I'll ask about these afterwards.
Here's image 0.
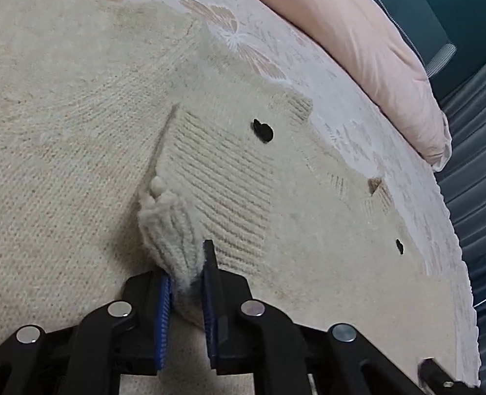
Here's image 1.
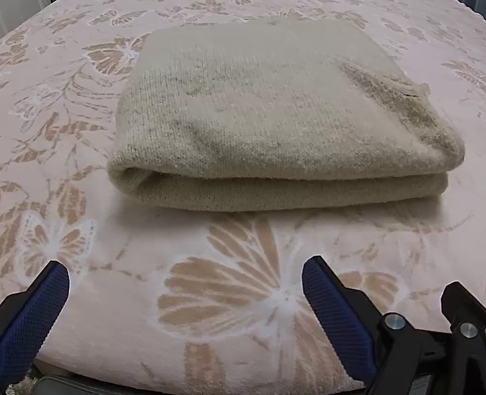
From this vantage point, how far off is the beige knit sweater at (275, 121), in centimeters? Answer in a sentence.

The camera depth at the beige knit sweater at (275, 121) is 17.9 centimetres.

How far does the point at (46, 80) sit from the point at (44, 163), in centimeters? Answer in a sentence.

The point at (44, 163) and the point at (46, 80) are 18.4 centimetres apart.

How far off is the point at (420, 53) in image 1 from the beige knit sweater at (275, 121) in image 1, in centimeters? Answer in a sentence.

The beige knit sweater at (275, 121) in image 1 and the point at (420, 53) in image 1 sit about 43.7 centimetres from each other.

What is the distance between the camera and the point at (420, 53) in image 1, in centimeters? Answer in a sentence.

The camera sees the point at (420, 53) in image 1 at a depth of 42.0 centimetres.

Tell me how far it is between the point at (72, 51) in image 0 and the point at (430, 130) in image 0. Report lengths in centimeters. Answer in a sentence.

The point at (72, 51) in image 0 and the point at (430, 130) in image 0 are 135.4 centimetres apart.

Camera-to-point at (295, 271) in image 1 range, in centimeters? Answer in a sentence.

Seen from the camera, the point at (295, 271) in image 1 lies at a depth of 17.9 centimetres.

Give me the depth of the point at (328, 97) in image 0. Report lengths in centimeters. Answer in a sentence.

From the look of it, the point at (328, 97) in image 0 is 42.8 centimetres from the camera.

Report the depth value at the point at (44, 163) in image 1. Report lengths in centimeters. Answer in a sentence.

The point at (44, 163) in image 1 appears at a camera distance of 21.5 centimetres.

